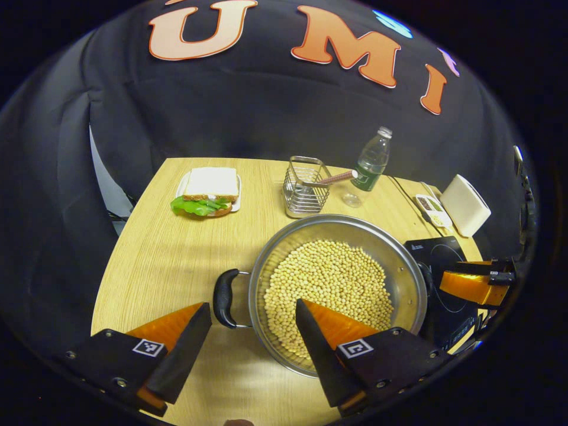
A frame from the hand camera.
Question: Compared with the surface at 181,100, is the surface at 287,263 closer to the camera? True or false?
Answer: True.

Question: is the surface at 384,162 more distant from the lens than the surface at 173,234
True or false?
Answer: True.

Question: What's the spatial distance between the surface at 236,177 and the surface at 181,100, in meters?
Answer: 0.36m.

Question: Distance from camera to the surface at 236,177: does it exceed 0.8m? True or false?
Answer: False.

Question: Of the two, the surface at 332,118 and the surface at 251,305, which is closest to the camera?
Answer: The surface at 251,305.

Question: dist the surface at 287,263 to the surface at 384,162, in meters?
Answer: 0.30m.

